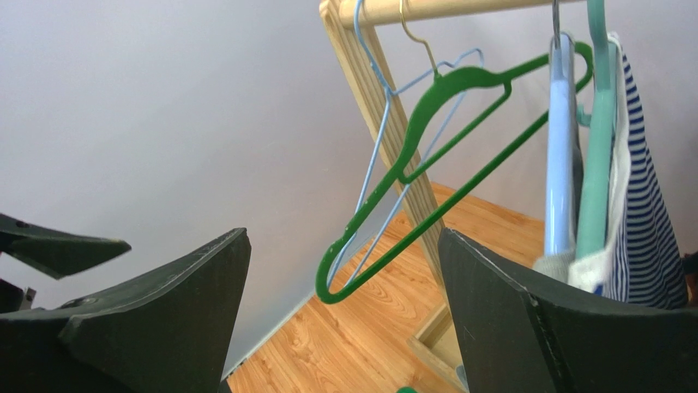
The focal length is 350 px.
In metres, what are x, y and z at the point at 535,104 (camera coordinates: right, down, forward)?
(0.307, -0.146, 0.562)

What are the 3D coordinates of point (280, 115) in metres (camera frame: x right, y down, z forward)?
(-0.136, -0.167, 0.742)

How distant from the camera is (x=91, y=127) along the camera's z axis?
57.1 centimetres

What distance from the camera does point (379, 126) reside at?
40.2cm

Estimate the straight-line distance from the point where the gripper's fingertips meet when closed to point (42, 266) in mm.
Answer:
321

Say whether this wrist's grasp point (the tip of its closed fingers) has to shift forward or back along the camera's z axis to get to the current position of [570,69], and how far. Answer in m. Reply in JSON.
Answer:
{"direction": "forward", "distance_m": 0.078}

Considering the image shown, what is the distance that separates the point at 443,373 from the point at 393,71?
0.603 meters

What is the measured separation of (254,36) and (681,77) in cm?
63.9

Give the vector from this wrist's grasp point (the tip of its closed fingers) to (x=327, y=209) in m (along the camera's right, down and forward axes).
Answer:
(-0.042, 0.018, 0.727)

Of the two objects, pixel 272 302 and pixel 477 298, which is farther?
pixel 272 302

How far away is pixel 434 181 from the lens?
96.6 cm

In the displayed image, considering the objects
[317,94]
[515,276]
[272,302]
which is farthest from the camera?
[272,302]

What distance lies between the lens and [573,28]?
439 mm

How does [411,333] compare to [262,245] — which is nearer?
[411,333]

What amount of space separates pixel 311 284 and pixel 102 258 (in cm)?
61.1

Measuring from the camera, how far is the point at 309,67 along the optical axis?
2.448ft

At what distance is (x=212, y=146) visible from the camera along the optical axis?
68.3cm

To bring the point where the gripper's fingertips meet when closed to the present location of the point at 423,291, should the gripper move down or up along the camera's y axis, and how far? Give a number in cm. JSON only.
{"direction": "down", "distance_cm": 18.3}

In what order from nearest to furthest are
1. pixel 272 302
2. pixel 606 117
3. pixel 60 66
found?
pixel 606 117 < pixel 60 66 < pixel 272 302

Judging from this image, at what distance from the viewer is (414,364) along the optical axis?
63.3 cm

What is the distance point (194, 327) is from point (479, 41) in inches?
23.72

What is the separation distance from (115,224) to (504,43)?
0.723 meters

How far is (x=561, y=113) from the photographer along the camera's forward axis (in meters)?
0.214

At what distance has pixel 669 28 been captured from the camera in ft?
1.227

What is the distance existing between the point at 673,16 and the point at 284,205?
27.04 inches

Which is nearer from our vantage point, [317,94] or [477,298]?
[477,298]

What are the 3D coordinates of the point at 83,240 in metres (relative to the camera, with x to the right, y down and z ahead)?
(-0.235, 0.041, 0.313)
